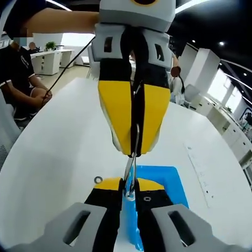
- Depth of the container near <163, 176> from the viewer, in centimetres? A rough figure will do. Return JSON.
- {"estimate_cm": 24}
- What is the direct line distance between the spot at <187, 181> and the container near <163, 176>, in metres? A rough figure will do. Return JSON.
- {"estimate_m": 0.10}
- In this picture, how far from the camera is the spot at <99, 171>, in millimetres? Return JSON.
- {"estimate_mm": 229}
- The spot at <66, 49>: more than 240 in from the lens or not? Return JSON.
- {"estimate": false}
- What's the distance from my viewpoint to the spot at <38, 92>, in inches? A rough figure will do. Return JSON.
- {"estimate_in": 23}
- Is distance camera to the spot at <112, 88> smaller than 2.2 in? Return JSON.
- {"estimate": false}
